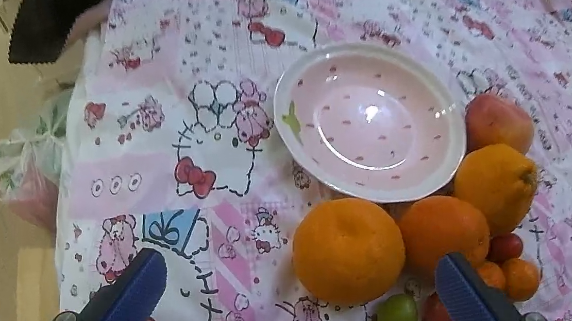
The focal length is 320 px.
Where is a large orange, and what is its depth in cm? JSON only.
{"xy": [348, 246], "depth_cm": 20.3}
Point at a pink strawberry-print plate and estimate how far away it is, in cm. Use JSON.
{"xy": [365, 118], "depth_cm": 32.9}
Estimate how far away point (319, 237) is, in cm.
20.9
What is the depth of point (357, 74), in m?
0.356
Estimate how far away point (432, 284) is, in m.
0.244
